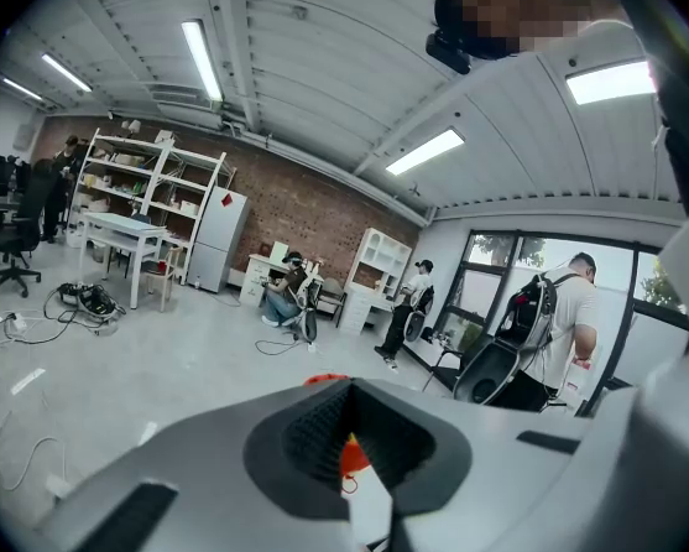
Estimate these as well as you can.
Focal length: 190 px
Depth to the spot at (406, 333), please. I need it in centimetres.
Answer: 259.3
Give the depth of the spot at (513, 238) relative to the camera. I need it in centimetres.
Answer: 214.1
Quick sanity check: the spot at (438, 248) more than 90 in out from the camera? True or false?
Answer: true
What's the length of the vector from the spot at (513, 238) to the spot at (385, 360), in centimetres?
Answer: 261.4
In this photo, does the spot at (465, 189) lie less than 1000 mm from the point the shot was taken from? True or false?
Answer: false
